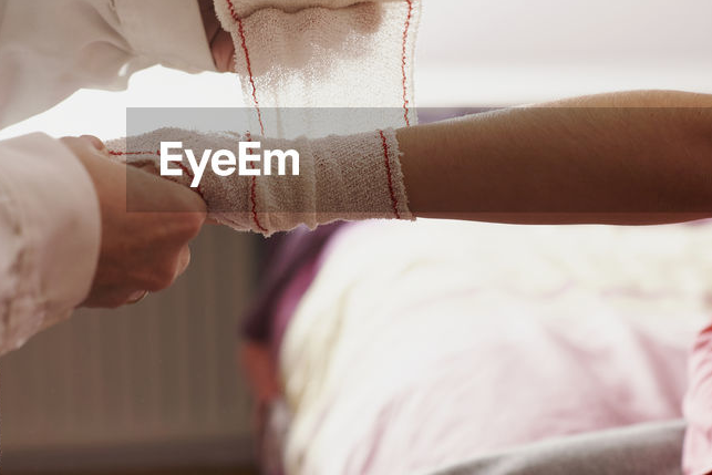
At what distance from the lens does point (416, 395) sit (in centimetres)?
133

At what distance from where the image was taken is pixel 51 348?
95.3 inches

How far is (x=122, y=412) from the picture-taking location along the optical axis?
251 centimetres

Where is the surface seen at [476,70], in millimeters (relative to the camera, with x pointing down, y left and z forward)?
(-413, -298, 2603)

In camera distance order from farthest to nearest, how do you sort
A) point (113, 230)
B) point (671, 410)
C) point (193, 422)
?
point (193, 422)
point (671, 410)
point (113, 230)

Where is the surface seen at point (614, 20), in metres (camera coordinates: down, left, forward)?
(-0.54, -0.64, 2.61)

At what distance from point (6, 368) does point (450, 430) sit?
143 cm

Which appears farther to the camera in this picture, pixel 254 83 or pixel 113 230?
pixel 254 83

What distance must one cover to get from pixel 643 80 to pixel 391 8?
6.37 feet

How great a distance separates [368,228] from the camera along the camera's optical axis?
2032 mm

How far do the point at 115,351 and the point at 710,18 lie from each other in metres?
1.66

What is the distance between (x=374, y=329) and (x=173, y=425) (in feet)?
3.57

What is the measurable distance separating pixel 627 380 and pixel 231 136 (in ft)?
2.47

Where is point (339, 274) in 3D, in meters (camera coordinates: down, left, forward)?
(0.06, 0.03, 1.88)

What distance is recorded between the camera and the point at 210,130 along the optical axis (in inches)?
30.2

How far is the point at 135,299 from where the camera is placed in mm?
668

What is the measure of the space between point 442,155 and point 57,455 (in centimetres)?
205

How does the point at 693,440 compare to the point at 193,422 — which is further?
the point at 193,422

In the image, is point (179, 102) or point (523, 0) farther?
point (523, 0)

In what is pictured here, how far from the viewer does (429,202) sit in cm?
71

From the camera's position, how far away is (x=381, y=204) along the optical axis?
70 centimetres

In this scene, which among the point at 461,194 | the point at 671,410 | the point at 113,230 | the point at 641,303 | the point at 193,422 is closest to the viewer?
the point at 113,230

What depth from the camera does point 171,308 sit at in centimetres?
247
